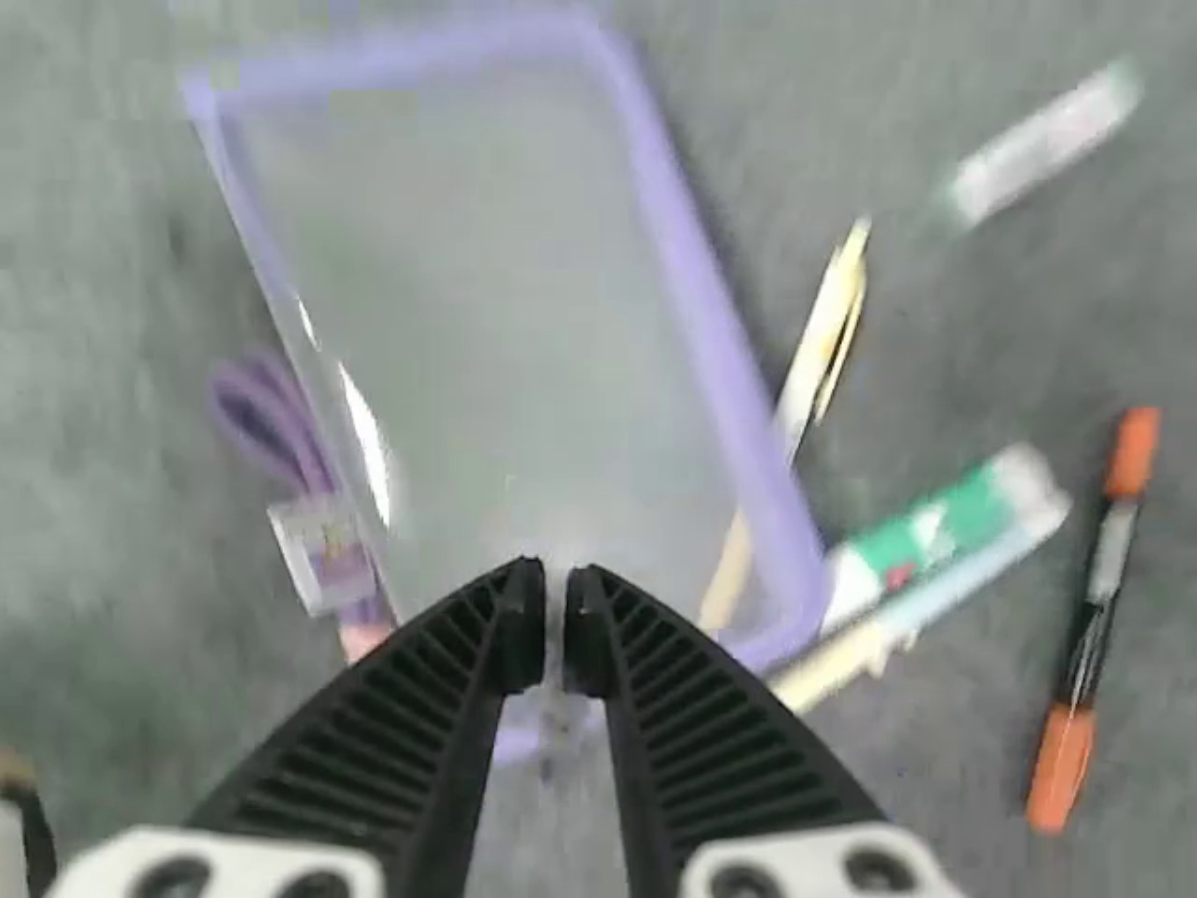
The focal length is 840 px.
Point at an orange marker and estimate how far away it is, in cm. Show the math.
Location: (1085, 655)
Edge pixels: (1045, 833), (1146, 407)
Span in the image = sqrt((1146 - 1045)**2 + (833 - 407)**2) = 438 px
Physical span ~ 14.1 cm
Distance = focal length * physical span / span in the image = 840 * 14.1 / 438 = 27.0 cm
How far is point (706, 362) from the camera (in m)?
0.267
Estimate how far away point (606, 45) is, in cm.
26.5
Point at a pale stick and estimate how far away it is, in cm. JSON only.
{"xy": [823, 345], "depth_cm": 26.6}
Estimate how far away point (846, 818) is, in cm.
8.3
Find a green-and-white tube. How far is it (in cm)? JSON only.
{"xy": [945, 543], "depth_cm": 25.9}
